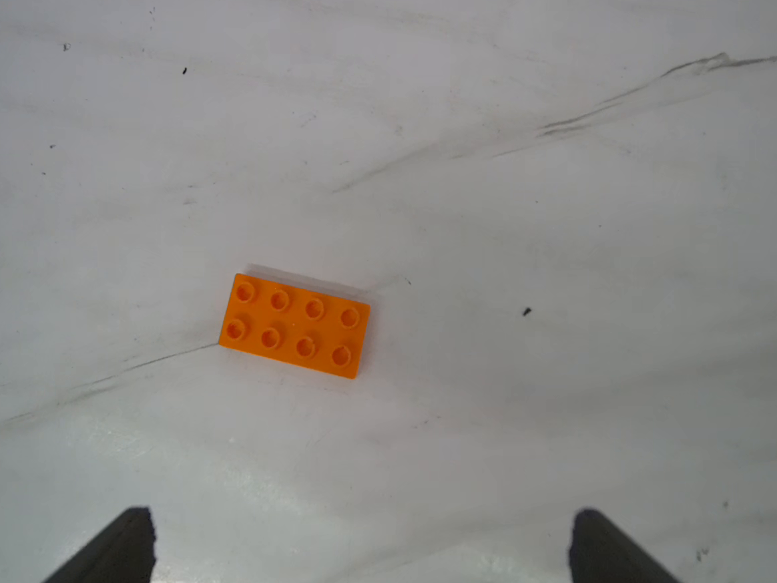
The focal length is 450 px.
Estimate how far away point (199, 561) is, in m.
0.20
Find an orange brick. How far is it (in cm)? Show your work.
Pixel: (284, 323)
Opposite edges: (227, 309), (363, 342)
Apparent span = √((363 - 227)² + (342 - 309)²) = 140 px
Physical span ≈ 6.3 cm
Distance from the camera = focal length × physical span / apparent span = 450 × 6.3 / 140 = 20.2 cm
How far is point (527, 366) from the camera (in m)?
0.20
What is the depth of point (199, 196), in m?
0.22
